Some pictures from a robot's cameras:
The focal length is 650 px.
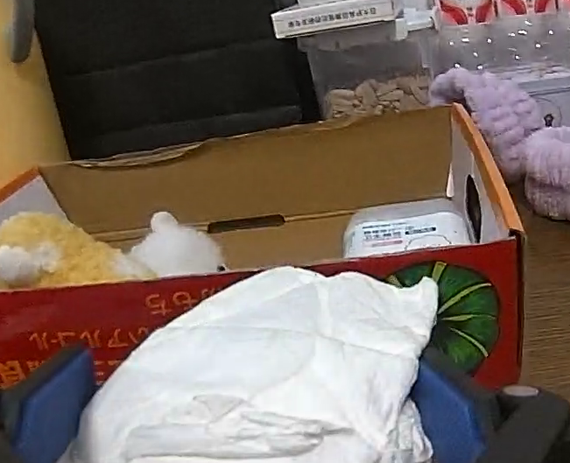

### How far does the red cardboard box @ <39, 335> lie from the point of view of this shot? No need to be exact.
~11 inches

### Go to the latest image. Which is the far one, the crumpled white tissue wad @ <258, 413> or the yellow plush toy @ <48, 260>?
the yellow plush toy

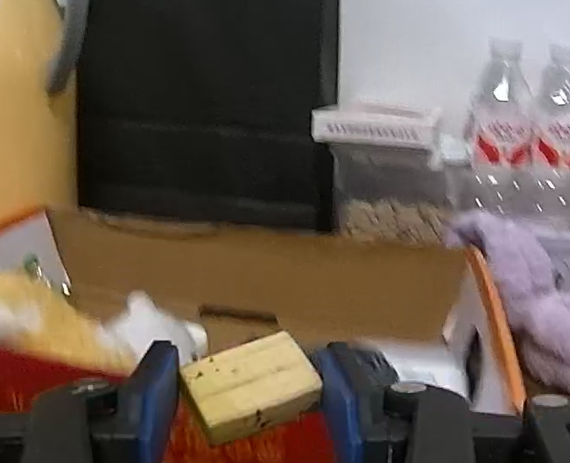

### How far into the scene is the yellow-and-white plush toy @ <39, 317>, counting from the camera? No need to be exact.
~11 inches

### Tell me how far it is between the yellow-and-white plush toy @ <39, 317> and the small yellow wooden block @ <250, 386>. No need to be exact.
~7 inches

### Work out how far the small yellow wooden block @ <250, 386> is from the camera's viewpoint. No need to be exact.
~5 inches

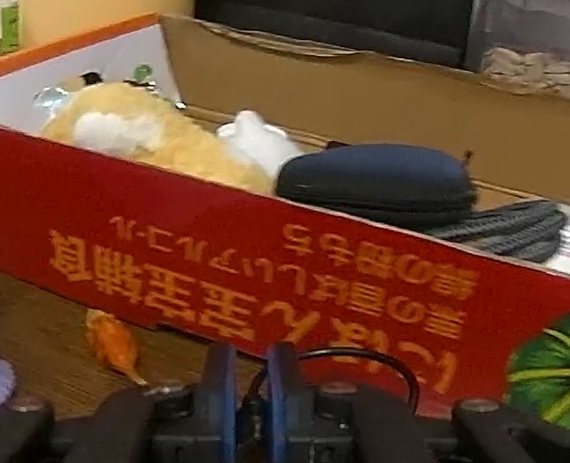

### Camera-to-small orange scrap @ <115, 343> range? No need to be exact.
~9 inches

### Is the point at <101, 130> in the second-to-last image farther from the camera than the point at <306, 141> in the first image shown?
yes

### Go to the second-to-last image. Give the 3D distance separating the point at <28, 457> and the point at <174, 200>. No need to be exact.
~21 inches

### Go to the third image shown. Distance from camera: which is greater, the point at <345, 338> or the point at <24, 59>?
the point at <24, 59>

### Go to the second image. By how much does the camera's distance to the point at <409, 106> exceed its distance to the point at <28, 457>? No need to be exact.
~22 inches

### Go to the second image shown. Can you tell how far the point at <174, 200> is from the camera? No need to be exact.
~24 inches

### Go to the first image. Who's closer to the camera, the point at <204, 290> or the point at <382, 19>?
the point at <204, 290>

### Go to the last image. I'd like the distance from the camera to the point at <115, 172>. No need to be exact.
~8 inches

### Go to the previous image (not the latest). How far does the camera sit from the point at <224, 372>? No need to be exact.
~5 inches

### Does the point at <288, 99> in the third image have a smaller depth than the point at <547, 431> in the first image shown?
no

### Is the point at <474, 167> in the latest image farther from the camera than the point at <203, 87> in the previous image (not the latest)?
no

